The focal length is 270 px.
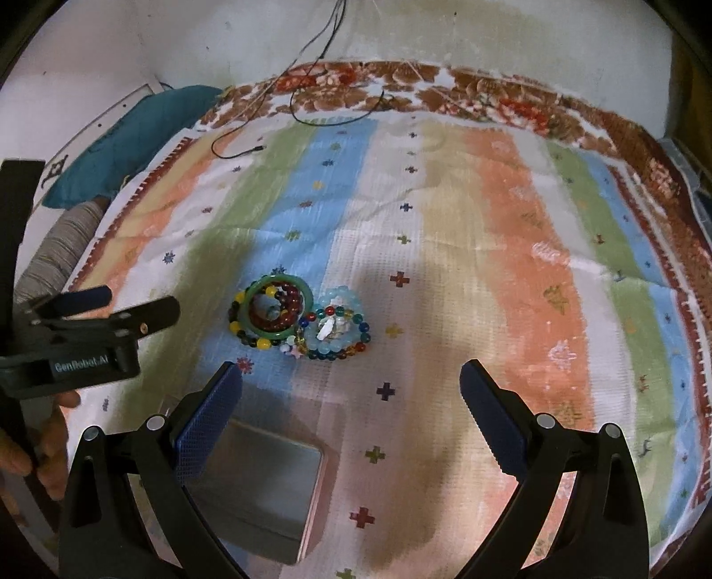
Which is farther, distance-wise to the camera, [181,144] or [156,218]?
[181,144]

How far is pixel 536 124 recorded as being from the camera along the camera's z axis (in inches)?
19.17

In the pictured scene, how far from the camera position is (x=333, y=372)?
24.2 centimetres

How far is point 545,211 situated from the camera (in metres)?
0.338

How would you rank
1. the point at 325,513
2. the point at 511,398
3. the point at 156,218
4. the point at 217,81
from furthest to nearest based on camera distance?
the point at 217,81 > the point at 156,218 > the point at 325,513 > the point at 511,398

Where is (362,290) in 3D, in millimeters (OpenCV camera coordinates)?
(7, -1, 284)

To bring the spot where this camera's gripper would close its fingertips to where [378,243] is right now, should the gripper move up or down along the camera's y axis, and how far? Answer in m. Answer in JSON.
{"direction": "up", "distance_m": 0.092}

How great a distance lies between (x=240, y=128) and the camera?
0.578 metres

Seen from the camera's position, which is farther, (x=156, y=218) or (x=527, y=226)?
(x=156, y=218)

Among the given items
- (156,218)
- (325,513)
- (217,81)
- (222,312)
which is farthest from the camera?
(217,81)

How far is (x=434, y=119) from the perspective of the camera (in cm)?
51.1

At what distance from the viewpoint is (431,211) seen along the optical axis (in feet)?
1.101

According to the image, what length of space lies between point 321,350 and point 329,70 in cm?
87.5

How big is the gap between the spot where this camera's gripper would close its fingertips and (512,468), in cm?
8.5

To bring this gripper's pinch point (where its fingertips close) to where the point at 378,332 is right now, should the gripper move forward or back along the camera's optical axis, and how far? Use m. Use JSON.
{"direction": "forward", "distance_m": 0.127}

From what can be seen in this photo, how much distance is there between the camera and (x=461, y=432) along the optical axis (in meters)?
0.197

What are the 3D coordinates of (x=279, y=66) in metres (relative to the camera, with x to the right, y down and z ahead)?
(-0.262, -0.772, 0.676)

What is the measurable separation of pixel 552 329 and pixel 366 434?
218 mm

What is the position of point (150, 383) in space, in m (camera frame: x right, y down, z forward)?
(-0.234, 0.105, 0.234)

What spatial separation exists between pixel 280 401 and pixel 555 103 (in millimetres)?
971

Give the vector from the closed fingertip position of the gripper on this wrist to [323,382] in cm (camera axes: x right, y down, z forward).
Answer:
(-3.0, 4.6, 10.8)

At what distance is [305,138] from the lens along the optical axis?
19.41 inches

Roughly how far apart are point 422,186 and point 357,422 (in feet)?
1.064

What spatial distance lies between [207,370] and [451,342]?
0.246m

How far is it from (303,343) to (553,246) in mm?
335

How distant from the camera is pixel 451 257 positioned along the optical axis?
29.5cm

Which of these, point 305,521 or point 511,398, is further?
point 305,521
